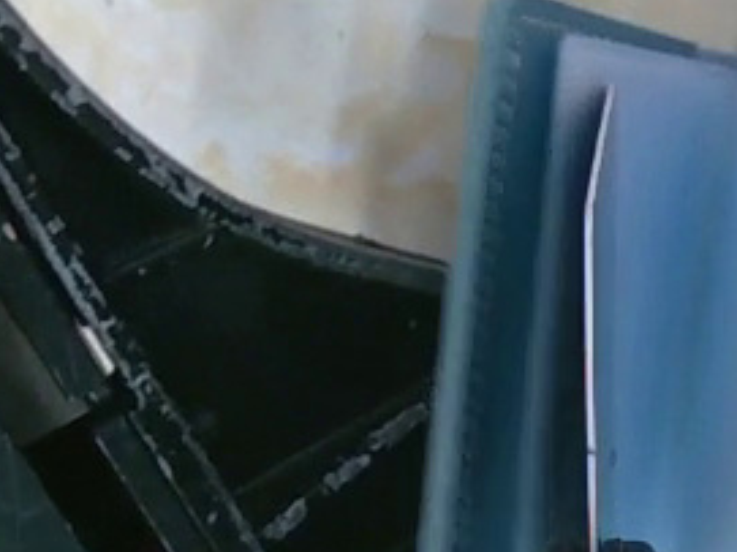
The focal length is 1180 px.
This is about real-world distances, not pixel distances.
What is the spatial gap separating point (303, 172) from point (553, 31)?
11.6cm

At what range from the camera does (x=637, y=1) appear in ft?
0.686

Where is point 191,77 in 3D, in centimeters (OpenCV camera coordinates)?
(-3.5, -4.1, 26.7)

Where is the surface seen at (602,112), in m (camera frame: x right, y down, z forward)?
(0.028, -0.020, 0.142)

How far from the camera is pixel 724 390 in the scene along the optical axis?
0.160 m

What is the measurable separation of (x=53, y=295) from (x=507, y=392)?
5.2cm

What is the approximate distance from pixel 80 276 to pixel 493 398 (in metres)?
0.049

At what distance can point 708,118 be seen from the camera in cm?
15.8

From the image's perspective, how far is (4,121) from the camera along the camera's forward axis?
14.5 centimetres

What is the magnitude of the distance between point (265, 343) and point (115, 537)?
3.1 cm

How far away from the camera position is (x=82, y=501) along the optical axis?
15.0 cm

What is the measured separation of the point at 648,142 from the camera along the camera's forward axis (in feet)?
0.493

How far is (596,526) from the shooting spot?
140 millimetres

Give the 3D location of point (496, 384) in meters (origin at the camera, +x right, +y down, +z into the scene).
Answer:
(0.015, 0.013, 0.140)

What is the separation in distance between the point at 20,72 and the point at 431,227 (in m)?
0.107

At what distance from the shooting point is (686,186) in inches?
6.16

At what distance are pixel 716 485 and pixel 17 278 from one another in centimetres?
9.4

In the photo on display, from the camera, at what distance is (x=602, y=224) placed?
0.473ft
